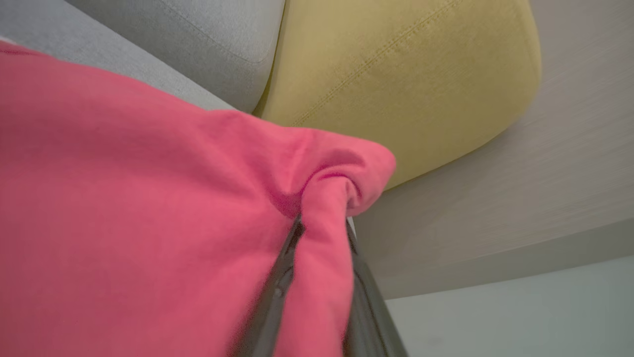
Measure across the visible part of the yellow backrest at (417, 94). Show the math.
Real span ≈ 45.6 cm
Opposite edges: (263, 94), (534, 94)
Span in the image = 534 − 263 = 271 px
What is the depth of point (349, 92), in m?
0.353
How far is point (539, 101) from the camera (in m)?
0.419
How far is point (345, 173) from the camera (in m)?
0.097
